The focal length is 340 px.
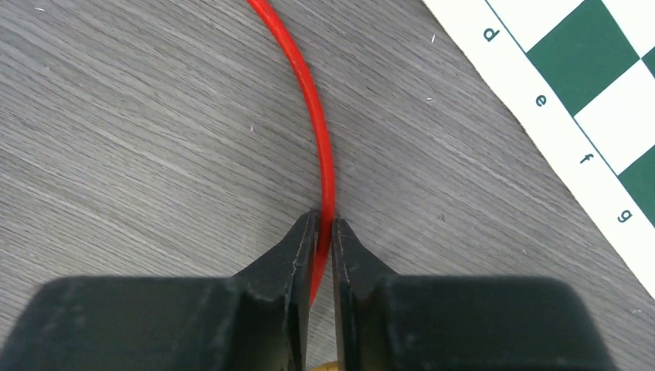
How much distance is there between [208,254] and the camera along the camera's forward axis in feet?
0.501

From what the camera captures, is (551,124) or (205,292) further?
(551,124)

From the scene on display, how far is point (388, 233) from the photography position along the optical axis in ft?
0.512

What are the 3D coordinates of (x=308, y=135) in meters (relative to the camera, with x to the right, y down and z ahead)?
(-0.009, -0.022, 0.145)

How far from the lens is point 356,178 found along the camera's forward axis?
0.150 meters

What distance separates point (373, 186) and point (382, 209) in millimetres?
12

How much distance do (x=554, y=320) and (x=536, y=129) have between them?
14.3 centimetres

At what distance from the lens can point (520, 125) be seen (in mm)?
150

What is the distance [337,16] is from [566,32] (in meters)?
0.099

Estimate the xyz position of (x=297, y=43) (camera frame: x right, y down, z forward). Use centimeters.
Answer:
(-1.3, -5.9, 13.8)

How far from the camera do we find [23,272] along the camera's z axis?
0.149m

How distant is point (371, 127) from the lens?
14.6 centimetres

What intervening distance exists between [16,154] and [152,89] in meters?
0.064

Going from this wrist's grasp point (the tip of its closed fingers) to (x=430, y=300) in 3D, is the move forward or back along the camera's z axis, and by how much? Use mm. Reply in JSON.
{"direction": "back", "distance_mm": 117}

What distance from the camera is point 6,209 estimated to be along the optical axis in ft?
0.470

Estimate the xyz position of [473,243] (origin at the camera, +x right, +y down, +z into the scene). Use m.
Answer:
(0.069, 0.027, 0.159)

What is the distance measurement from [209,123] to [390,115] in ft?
0.255

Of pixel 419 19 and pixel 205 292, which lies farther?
pixel 419 19

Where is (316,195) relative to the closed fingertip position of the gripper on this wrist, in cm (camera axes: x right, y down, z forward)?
(-0.3, -1.3, 0.1)

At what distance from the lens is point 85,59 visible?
0.134m

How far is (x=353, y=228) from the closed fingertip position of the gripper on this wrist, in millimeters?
15

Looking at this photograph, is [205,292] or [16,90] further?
[16,90]

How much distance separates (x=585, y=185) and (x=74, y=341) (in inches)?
7.56

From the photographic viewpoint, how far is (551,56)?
0.471 ft

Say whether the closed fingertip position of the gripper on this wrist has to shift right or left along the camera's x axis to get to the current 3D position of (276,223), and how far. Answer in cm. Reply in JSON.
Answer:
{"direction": "left", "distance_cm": 2.1}
